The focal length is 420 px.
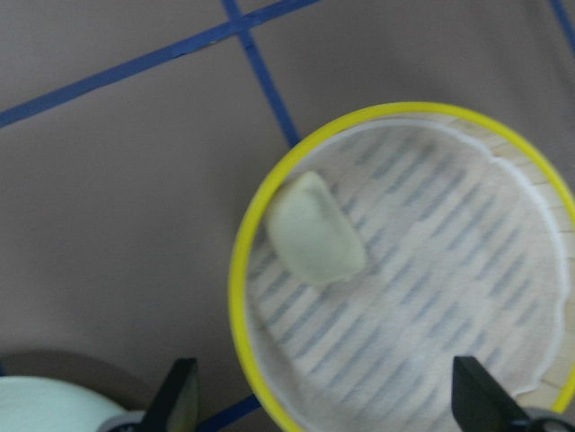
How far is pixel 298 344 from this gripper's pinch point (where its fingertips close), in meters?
0.114

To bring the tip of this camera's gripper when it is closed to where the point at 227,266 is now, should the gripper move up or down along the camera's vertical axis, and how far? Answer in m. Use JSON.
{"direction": "up", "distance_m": 0.023}

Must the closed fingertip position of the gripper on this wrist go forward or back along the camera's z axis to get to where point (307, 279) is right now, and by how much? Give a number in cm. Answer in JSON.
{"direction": "forward", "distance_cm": 10.8}

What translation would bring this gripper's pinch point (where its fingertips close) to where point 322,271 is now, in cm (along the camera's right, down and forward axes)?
(0.8, -2.3, 10.6)

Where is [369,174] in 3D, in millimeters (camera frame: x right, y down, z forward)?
(53, -28, 280)

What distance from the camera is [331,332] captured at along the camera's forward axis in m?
0.275

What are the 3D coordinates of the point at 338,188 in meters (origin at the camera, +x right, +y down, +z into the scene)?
(0.031, -0.018, 0.277)

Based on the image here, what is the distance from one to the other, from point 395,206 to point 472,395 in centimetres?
16.7

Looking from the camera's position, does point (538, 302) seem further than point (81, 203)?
Yes

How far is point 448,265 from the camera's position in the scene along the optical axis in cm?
28.8

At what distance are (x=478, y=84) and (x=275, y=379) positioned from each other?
25.7cm

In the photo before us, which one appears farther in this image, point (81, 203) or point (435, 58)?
point (435, 58)

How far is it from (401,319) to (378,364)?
0.034 meters

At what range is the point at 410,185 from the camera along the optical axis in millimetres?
284

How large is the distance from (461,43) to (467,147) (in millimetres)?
88

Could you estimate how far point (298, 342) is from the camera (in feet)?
0.891

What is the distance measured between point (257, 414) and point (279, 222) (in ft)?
0.435

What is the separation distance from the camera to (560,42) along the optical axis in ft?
1.064

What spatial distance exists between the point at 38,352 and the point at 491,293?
30.6 centimetres

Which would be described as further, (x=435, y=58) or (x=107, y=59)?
(x=435, y=58)

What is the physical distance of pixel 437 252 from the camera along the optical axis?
0.943 ft

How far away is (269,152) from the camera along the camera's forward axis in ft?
0.949

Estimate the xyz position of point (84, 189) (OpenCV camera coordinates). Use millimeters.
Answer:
(-136, -17, 272)

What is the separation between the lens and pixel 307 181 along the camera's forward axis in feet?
0.851

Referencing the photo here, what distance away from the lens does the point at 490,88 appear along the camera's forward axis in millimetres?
314
